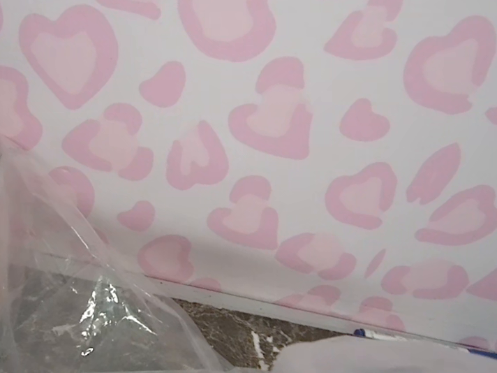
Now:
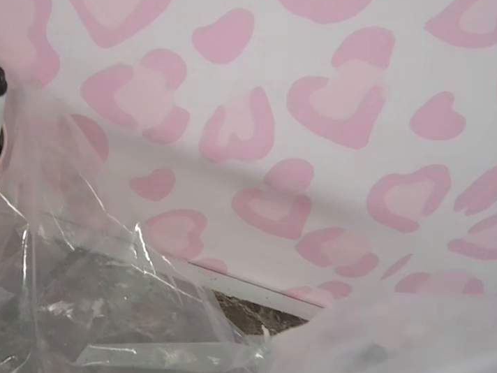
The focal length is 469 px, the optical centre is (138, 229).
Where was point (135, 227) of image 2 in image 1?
[128, 256]
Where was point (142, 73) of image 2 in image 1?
[106, 125]
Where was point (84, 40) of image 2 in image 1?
[56, 106]
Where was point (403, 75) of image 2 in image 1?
[319, 91]
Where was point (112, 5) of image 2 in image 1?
[72, 76]
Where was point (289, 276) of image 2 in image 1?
[277, 286]
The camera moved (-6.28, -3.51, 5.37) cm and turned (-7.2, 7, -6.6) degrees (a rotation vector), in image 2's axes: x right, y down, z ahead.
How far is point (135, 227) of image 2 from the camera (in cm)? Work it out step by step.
Match in image 1: (128, 256)
Lens distortion: small
With the camera's turn undone = (128, 256) rotated by (7.2, -7, 6.6) degrees = (71, 192)
Disparity in x = 71 - 135 = -64 px
Pixels from centre = 71 - 138 = -67 px
Depth = (focal length · move right - pixels from centre · move ahead) / disparity = (469 · (-6.28) - (-67) · 5.37) / (-64) = (-2945.32 - (-359.79)) / (-64) = -2585.53 / (-64) = 40.4 cm
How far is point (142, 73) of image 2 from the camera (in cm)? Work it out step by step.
Match in image 1: (106, 125)
Lens distortion: small, but non-square pixels can throw off triangulation
Depth ≈ 31.6 cm
